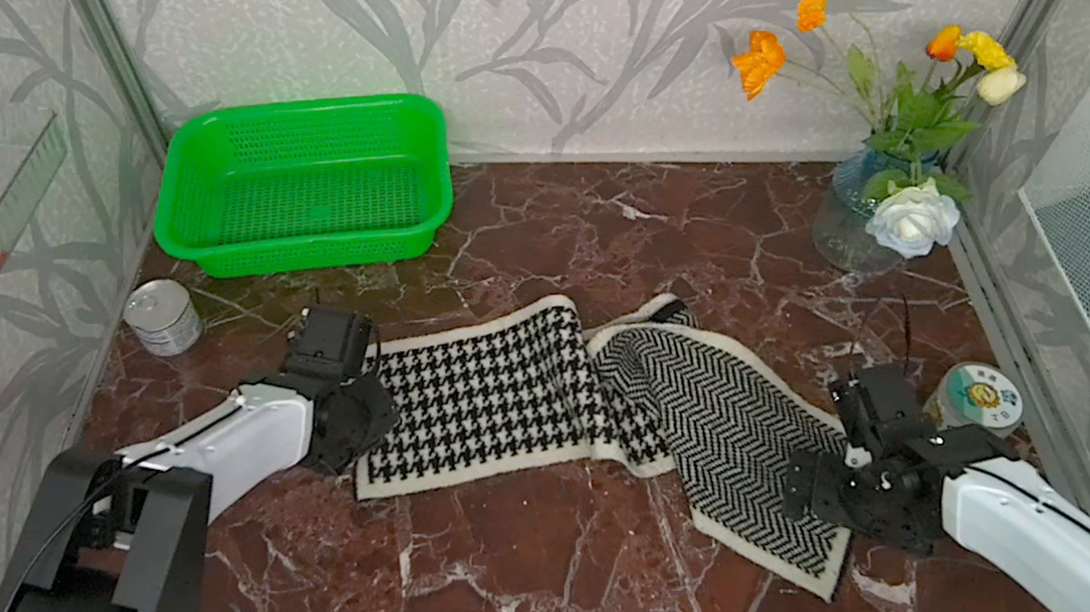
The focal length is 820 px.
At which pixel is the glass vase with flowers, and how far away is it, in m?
(891, 191), 0.838 m
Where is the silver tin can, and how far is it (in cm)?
(165, 318), 98.7 cm
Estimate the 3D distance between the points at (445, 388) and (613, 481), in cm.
22.4
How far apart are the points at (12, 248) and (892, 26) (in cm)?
106.2
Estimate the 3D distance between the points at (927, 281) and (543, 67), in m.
0.593
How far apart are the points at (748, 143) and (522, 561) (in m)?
0.717
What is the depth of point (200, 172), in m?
1.158
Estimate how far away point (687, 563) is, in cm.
86.2
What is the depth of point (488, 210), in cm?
118.3
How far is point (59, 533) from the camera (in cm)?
46.1
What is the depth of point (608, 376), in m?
0.955
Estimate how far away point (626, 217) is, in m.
1.171
